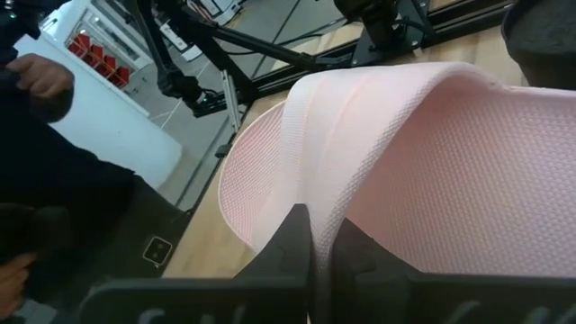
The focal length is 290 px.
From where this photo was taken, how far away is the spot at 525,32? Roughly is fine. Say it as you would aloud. twenty-six centimetres
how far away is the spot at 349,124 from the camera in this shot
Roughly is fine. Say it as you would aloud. ten centimetres
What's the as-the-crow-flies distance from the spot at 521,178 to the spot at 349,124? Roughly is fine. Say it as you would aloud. nine centimetres
